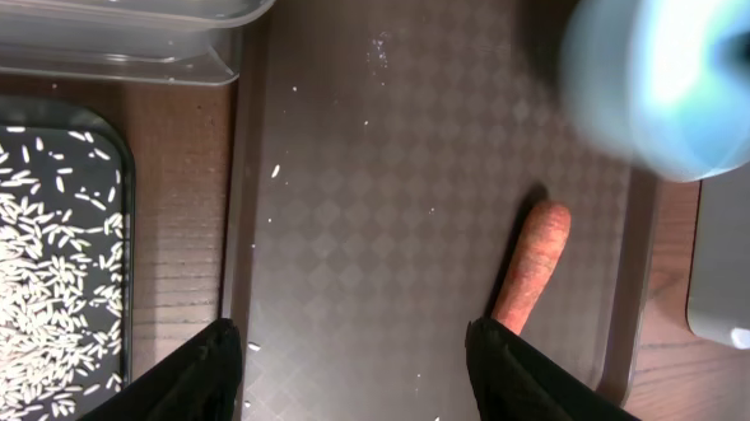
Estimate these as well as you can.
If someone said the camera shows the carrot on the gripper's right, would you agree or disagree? Agree
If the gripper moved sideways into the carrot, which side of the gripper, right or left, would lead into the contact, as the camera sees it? Right
